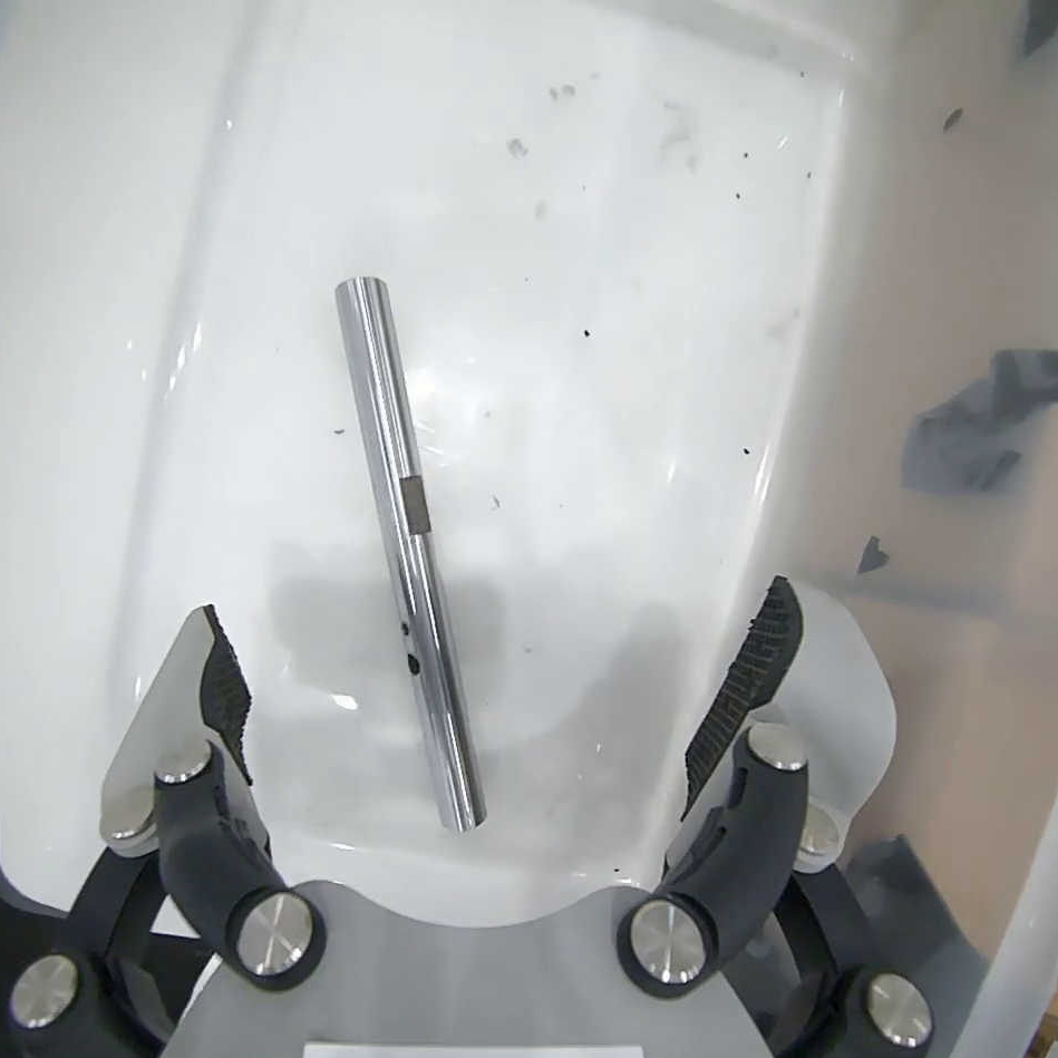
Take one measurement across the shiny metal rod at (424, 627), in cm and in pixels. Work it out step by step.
Actual size: about 16.0 cm
Edges: (358, 278), (463, 831)
Size in pixels = sqrt((463 - 358)^2 + (831 - 278)^2) = 563 px
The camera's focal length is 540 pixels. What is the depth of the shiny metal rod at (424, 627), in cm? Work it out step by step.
Distance from the camera = focal length * actual size / size in pixels = 540 * 16.0 / 563 = 15.3 cm
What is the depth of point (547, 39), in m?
0.141
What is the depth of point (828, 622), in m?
0.089
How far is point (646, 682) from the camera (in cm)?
16.1
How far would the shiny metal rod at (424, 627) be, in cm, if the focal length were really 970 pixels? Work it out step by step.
Distance from the camera = focal length * actual size / size in pixels = 970 * 16.0 / 563 = 27.6 cm
